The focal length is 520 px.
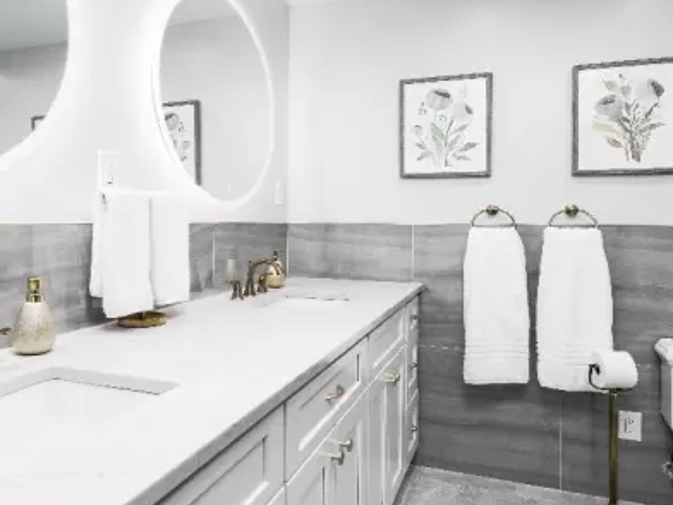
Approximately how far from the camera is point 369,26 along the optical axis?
2619 millimetres

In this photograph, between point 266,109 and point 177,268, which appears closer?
point 177,268

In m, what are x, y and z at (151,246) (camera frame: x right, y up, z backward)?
(-0.52, 0.02, -1.39)

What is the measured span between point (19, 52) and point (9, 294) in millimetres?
555

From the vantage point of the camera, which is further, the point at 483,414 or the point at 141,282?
the point at 483,414

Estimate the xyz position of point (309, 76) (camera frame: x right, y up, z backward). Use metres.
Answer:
(-0.16, 0.95, -2.72)

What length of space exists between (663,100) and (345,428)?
192cm

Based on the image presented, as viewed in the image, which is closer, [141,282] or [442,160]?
[141,282]

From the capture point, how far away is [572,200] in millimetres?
2376

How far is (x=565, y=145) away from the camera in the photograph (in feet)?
7.79

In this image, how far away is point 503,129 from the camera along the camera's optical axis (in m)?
2.44

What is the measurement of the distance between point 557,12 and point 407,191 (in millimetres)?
1024

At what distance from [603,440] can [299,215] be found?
171 cm

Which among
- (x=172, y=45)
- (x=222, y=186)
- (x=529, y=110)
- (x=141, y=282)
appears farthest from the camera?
(x=529, y=110)

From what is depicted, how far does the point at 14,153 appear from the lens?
3.58 ft

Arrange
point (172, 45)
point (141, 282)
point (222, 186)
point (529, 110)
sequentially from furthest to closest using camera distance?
point (529, 110)
point (222, 186)
point (172, 45)
point (141, 282)

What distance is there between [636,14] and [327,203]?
5.20ft

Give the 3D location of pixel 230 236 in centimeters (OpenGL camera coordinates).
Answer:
(-44, 7, -209)

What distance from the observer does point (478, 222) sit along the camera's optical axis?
8.17 ft

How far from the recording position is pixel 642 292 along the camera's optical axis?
7.61 feet

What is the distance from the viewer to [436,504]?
229 cm

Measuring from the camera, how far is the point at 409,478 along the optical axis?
2.50m

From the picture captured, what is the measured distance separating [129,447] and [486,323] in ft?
6.39
